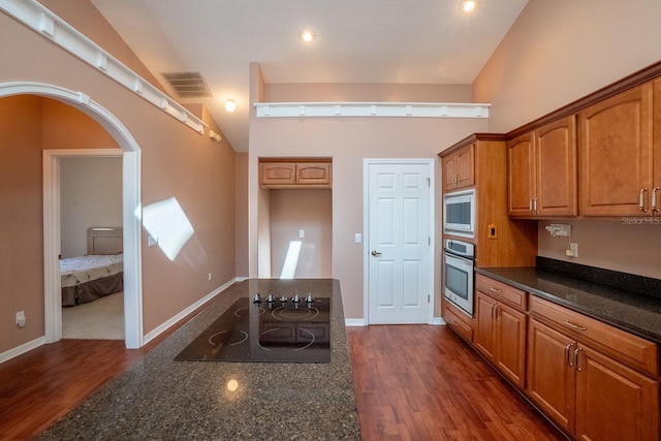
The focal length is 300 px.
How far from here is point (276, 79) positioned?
13.3ft

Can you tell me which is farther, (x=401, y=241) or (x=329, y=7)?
(x=401, y=241)

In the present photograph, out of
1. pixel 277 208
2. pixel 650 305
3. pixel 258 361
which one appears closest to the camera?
pixel 258 361

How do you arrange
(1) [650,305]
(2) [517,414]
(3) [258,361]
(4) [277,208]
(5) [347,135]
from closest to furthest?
1. (3) [258,361]
2. (1) [650,305]
3. (2) [517,414]
4. (5) [347,135]
5. (4) [277,208]

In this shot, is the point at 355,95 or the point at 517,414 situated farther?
the point at 355,95

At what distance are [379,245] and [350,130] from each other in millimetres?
1518

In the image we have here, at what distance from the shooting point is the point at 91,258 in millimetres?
5637

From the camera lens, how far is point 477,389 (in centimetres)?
244

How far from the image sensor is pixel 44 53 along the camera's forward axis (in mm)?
2166

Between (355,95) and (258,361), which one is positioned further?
(355,95)

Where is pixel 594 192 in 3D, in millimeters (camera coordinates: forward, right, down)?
(1998, 1779, -188)

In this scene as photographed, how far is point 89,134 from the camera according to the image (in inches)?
133

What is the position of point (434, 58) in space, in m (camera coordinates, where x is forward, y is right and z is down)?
(3.76, 1.32, -2.06)

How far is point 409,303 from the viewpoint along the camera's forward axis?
3.83 meters

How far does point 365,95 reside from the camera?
4137 mm

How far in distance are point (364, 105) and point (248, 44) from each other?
1.57 metres

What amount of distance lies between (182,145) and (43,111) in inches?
55.7

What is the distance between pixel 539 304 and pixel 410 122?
8.50ft

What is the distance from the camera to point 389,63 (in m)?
3.84

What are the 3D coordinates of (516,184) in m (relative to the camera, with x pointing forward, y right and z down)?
(2.81, 1.77, -0.34)

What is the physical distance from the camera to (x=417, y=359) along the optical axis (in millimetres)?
2928

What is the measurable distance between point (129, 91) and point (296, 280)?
2674 millimetres

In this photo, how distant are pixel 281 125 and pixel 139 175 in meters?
1.70
